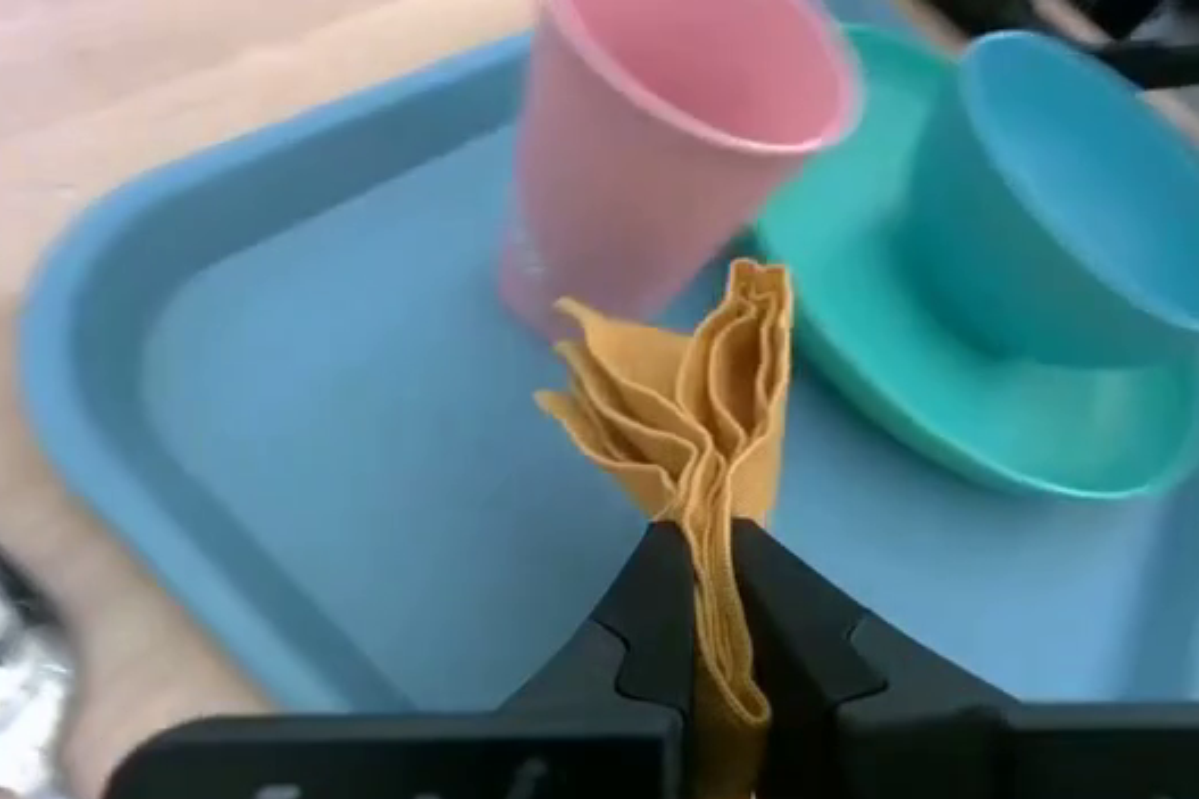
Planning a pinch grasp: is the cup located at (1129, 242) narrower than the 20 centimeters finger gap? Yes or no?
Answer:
yes
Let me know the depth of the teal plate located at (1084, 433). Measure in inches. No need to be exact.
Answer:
The camera is 13 inches from the teal plate located at (1084, 433).
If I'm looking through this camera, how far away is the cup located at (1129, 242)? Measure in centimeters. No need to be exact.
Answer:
Approximately 33 centimeters.
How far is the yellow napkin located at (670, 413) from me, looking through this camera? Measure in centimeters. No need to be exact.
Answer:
Its depth is about 12 centimeters.
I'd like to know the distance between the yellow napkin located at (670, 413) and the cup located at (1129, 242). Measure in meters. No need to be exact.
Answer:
My estimate is 0.31 meters.
